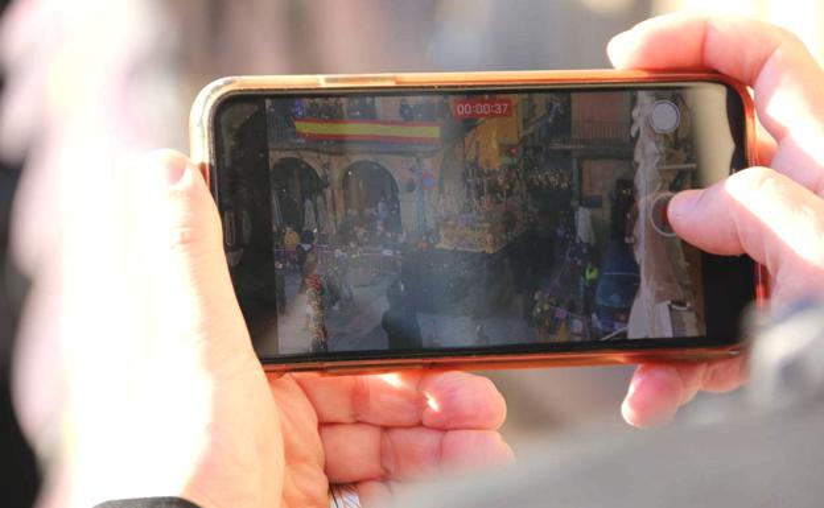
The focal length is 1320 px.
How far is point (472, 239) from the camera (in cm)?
34.7
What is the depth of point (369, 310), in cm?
34.3
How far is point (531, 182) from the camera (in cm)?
34.7
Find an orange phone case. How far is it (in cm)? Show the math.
Position in the image: (450, 82)
Edges: (197, 102), (763, 300)
Size in the image = √((763 − 197)² + (300 − 102)²) = 600 px
Real size ≈ 15.6 cm
Distance = focal length × real size / size in the image = 1320 × 15.6 / 600 = 34.3 cm
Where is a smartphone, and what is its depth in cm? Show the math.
Position in the image: (473, 218)
Edges: (219, 210), (758, 269)
Size in the image = √((758 − 219)² + (269 − 210)²) = 542 px
Real size ≈ 14.2 cm
Distance = focal length × real size / size in the image = 1320 × 14.2 / 542 = 34.6 cm
